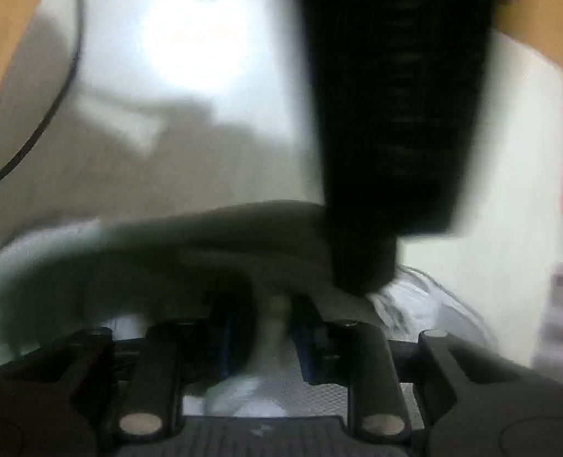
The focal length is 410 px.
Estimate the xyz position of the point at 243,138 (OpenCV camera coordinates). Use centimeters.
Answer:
(-2.2, -5.3, 23.9)

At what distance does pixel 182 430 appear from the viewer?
5.8 cm

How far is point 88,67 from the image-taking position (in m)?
0.218

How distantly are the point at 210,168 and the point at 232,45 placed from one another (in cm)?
8.0

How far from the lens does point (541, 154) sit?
11.14 inches

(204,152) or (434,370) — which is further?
(204,152)

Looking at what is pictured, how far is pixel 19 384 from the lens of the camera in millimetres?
61

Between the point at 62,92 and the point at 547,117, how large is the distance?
14.45 inches

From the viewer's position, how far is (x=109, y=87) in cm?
22.1

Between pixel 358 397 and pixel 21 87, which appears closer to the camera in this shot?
pixel 358 397

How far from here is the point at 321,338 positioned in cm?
9.6

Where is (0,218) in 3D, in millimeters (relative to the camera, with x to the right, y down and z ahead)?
(-167, -4, 204)

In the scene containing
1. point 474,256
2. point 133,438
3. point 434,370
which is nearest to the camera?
point 133,438

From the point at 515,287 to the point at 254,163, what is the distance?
21.2 centimetres

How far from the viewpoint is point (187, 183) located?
0.232 m

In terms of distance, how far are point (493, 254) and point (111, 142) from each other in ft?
0.870

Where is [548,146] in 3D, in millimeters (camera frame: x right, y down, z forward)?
(223, -65, 285)

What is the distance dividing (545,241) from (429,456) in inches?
11.78

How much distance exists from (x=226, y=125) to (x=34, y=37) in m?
0.142

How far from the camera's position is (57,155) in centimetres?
21.4

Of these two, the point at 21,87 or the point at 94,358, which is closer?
the point at 94,358

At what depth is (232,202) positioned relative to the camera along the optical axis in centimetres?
23.9

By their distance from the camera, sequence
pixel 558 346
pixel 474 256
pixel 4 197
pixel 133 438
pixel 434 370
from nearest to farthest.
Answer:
pixel 133 438, pixel 434 370, pixel 4 197, pixel 474 256, pixel 558 346
